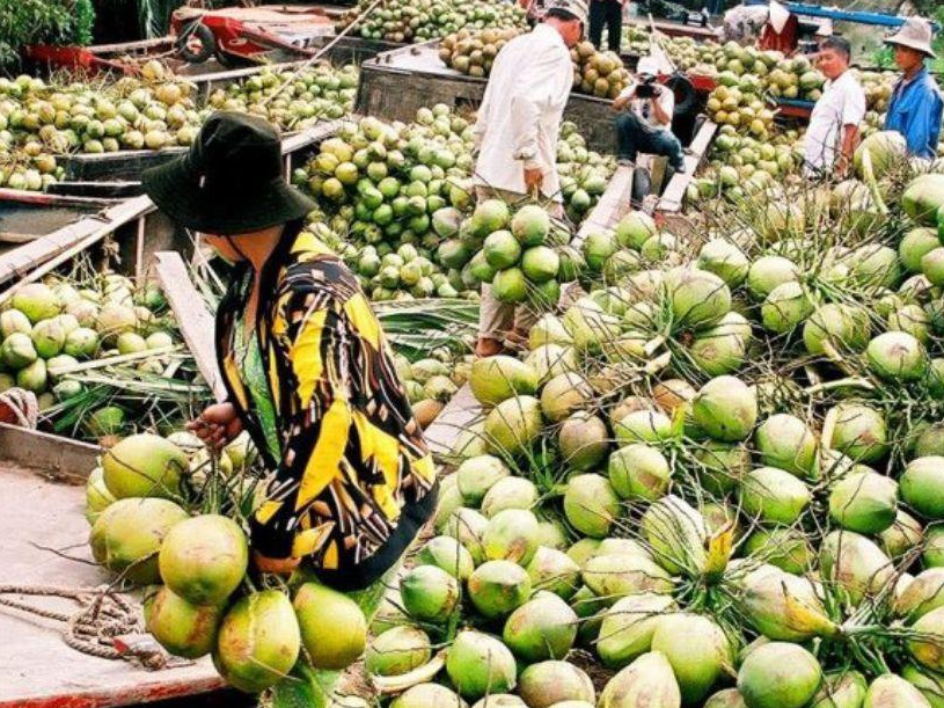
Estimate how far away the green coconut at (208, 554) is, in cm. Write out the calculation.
Edges: (157, 559), (248, 559)
True span ≈ 14.4 cm
Span in the image = 248 - 157 = 91 px
Focal length ≈ 1230 px
Distance from the camera = focal length · true span / span in the image = 1230 · 14.4 / 91 = 194.6 cm
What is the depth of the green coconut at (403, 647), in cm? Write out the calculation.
Edges: (365, 651), (433, 651)
True span ≈ 14.2 cm
Span in the image = 433 - 365 = 68 px
Distance from the camera = focal length · true span / span in the image = 1230 · 14.2 / 68 = 256.9 cm
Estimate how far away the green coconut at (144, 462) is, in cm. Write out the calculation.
Edges: (101, 466), (189, 466)
True span ≈ 16.1 cm
Span in the image = 189 - 101 = 88 px
Distance from the camera = focal length · true span / span in the image = 1230 · 16.1 / 88 = 225.0 cm
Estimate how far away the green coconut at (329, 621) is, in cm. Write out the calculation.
Edges: (322, 586), (322, 670)
True span ≈ 14.5 cm
Span in the image = 670 - 586 = 84 px
Distance from the camera = focal length · true span / span in the image = 1230 · 14.5 / 84 = 212.3 cm
